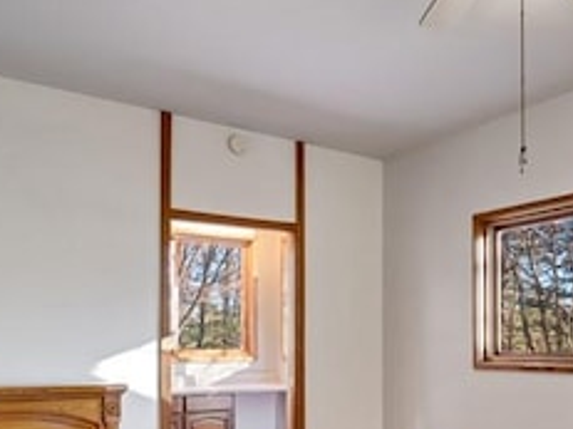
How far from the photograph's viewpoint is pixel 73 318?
4.72 m

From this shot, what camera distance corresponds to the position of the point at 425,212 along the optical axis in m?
5.41

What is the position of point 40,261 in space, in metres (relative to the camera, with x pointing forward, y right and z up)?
(4.70, -1.35, -0.31)

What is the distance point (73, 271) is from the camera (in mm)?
4764

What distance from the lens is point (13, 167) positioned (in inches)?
186

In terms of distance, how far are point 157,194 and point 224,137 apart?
0.64m

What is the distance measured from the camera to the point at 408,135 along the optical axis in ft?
17.2

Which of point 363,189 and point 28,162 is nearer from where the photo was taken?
point 28,162

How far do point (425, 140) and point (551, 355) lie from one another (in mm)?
1928

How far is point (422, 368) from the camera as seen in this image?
5229 millimetres

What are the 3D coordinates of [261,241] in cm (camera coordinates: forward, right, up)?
(741, -19, -29)

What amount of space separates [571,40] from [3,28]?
2694 millimetres

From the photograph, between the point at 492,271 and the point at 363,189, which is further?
the point at 363,189

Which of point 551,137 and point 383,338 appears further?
point 383,338

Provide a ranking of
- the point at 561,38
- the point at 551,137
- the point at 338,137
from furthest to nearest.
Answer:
the point at 338,137 > the point at 551,137 > the point at 561,38

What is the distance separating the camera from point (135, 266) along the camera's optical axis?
4936 mm

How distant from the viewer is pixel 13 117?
4.76m

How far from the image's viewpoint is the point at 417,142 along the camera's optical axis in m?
5.42

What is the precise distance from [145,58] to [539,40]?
203cm

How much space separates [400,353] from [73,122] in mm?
2674

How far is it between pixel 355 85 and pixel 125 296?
1.95 m

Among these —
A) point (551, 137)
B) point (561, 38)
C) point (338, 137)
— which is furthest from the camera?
point (338, 137)

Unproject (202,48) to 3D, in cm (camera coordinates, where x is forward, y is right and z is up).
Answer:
(400, -37, 81)
